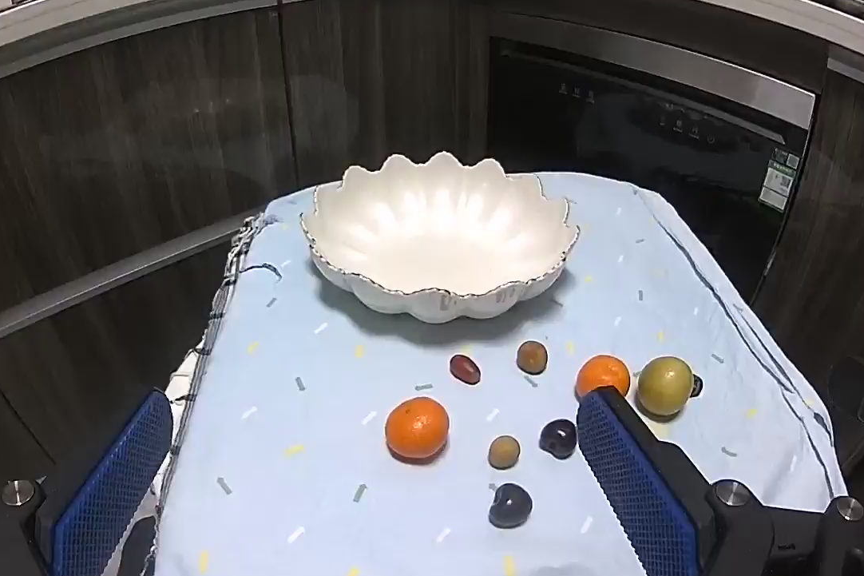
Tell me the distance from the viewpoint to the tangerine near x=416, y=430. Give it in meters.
The camera is 0.317 meters from the tangerine near x=416, y=430.

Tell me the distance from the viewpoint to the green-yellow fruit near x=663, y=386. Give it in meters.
The camera is 0.320 meters from the green-yellow fruit near x=663, y=386.

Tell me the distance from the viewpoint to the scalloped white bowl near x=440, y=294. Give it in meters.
The camera is 0.387 meters from the scalloped white bowl near x=440, y=294.

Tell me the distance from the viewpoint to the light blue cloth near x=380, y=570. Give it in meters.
The camera is 0.259 meters from the light blue cloth near x=380, y=570.

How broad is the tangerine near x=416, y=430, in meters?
It measures about 0.045 meters.

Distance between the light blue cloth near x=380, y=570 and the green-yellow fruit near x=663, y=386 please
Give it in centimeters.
Straight line: 24.6 centimeters.

